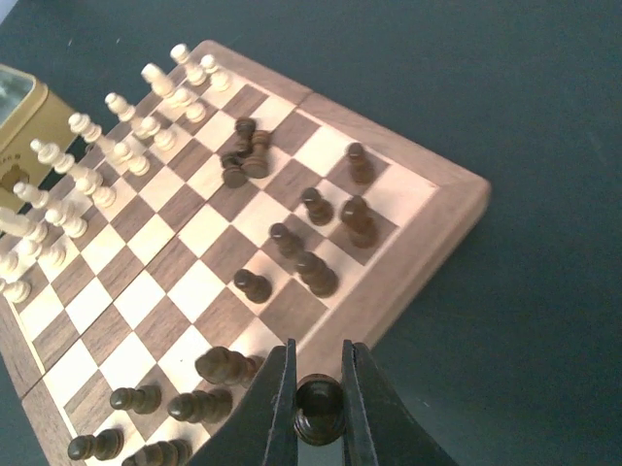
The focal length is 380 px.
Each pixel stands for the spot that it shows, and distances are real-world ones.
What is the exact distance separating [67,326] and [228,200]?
14.0 cm

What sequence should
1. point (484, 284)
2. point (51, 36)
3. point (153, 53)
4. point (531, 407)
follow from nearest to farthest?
point (531, 407) < point (484, 284) < point (153, 53) < point (51, 36)

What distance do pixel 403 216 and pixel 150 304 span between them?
0.168 meters

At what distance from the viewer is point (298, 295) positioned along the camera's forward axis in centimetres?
21.7

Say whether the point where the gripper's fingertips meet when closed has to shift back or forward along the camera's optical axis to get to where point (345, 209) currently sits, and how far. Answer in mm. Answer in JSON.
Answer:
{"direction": "forward", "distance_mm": 93}

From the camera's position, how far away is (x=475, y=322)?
206 millimetres

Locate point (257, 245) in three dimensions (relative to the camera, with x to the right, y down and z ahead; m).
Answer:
(-0.031, 0.007, 0.239)

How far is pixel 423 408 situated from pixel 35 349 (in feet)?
0.832

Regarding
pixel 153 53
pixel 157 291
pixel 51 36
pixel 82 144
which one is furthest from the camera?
pixel 51 36

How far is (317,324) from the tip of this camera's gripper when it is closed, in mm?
113

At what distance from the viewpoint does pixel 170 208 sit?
0.896 ft

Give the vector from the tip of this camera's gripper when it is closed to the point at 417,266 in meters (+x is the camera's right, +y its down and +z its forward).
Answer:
(0.056, -0.016, 0.108)

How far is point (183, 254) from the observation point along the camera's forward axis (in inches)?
9.95

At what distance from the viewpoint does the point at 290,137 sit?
267 mm

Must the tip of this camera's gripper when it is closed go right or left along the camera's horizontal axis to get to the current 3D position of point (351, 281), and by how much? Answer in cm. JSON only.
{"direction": "right", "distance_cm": 2.2}

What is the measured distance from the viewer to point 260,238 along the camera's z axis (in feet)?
0.788

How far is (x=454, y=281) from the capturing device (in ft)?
0.718

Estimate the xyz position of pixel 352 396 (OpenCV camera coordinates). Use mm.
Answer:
(8, 30, 69)

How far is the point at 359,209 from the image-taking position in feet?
0.622

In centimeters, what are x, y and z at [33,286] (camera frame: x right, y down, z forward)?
(-20.6, 4.0, 28.3)

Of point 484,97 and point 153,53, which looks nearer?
point 484,97

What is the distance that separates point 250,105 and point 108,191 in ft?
0.420

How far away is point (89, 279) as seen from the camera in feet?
0.882

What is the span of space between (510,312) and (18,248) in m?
0.362

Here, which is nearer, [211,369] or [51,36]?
[211,369]

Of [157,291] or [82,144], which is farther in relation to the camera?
[82,144]

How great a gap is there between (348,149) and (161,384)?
0.567 feet
